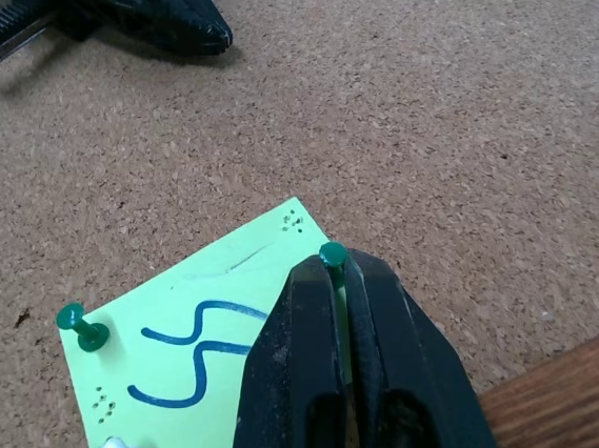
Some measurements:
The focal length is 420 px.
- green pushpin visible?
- Yes
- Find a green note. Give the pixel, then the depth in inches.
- (x=188, y=354), 4.1 in
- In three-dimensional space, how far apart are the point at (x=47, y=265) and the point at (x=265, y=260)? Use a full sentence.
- The segment joining the point at (x=47, y=265) and the point at (x=265, y=260) has a length of 2.6 in.
